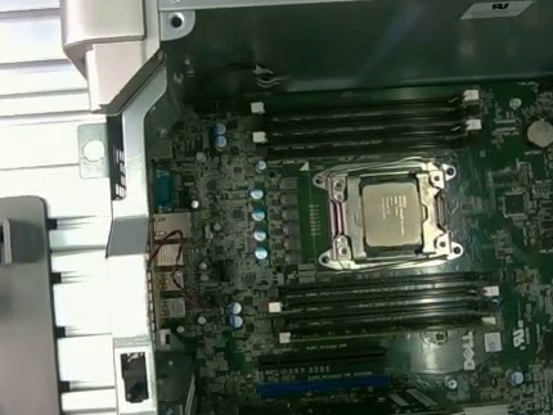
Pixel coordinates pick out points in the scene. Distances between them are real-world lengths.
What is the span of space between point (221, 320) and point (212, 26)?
0.649 feet

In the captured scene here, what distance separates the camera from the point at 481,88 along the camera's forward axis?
1.262 feet

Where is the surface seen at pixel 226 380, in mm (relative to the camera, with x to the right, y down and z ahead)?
(-34, 121, 347)

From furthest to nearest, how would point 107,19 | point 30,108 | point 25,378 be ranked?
point 30,108 > point 25,378 > point 107,19

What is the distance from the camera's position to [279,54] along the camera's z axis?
295 millimetres

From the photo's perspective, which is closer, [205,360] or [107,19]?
[107,19]

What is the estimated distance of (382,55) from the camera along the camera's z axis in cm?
31.7

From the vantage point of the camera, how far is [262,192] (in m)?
0.36

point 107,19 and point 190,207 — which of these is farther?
point 190,207

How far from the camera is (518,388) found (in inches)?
14.44

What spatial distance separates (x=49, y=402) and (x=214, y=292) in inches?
5.66

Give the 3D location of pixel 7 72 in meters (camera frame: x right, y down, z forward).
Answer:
(-0.201, -0.101, 0.369)

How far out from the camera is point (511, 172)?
0.38 metres

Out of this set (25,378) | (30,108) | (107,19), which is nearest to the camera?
(107,19)

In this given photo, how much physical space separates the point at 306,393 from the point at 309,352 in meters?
0.03

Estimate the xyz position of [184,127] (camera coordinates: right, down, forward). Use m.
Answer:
(-0.065, -0.056, 0.361)

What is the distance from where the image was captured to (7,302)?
1.139 ft

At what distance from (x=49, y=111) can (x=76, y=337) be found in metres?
0.17

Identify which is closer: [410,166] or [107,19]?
[107,19]

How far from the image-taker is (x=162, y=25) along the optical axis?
0.21m

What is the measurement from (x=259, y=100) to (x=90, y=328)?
20.4 centimetres

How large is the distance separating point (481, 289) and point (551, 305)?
6.1cm

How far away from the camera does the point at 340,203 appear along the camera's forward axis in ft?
1.19
